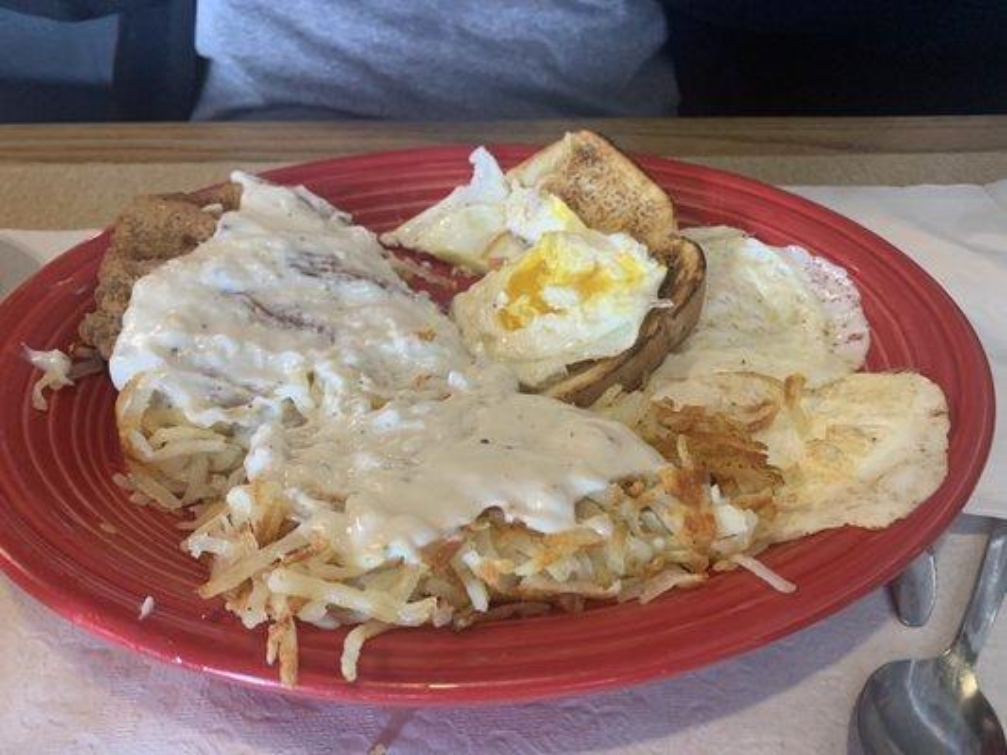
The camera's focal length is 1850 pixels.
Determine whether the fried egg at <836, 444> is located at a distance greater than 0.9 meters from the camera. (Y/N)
N
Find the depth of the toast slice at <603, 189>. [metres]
0.637 meters
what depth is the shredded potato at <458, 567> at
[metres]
0.480 meters
